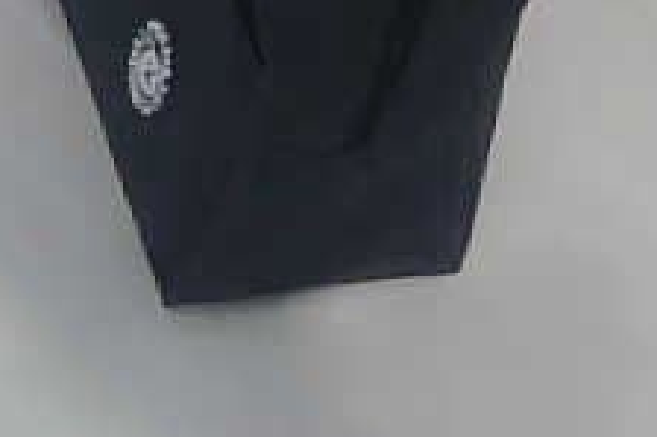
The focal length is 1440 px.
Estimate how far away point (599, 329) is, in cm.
53.9
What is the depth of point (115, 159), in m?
0.571
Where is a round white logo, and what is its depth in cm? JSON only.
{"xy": [148, 65], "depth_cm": 52.2}
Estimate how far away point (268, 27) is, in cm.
43.6
